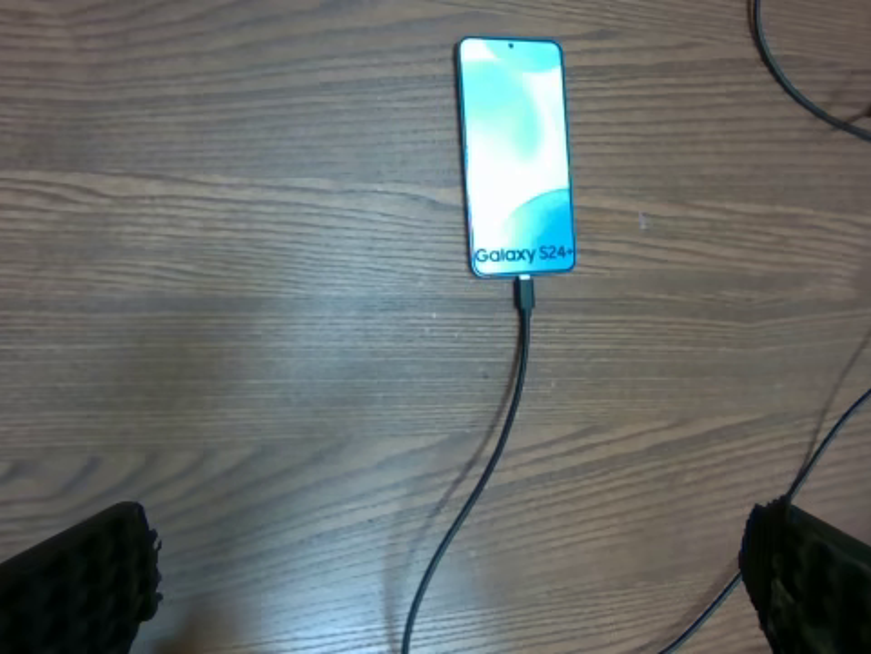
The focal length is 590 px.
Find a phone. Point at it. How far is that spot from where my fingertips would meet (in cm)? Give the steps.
Where the fingertips would meet: pixel (431, 537), depth ≈ 9.5 cm
Phone: pixel (514, 124), depth ≈ 39.3 cm
Forward = object depth - fingertip depth = 39.3 - 9.5 = 29.8 cm
Right of the fingertips ≈ 5.3 cm
Down from the fingertips ≈ -17.0 cm
Straight-line distance = √(forward² + right² + down²) = √(29.8² + 5.3² + (-17.0)²) = 34.7 cm
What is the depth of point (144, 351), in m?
0.344
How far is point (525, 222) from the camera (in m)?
0.396
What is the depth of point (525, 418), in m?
0.407
